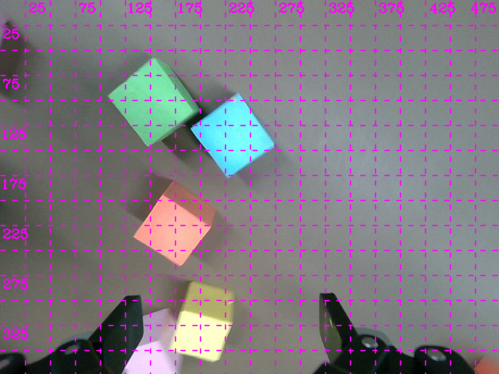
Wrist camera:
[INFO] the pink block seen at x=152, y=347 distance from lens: 356 millimeters
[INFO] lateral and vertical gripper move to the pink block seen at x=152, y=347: left 105 millimeters, then down 151 millimeters
